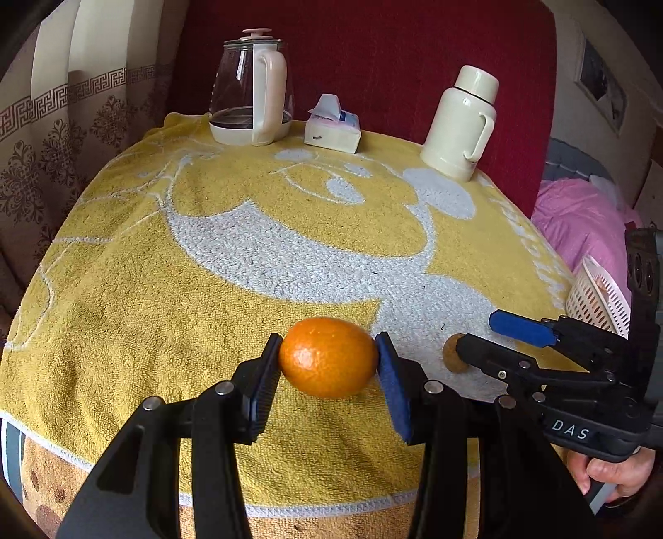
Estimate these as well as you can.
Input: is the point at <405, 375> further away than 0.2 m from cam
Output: nope
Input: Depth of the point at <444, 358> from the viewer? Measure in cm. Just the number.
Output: 16.7
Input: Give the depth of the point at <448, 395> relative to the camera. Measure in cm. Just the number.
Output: 7.1
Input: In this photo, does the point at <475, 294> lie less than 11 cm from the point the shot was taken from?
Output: nope
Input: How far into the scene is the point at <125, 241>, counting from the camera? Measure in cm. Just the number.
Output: 18.1
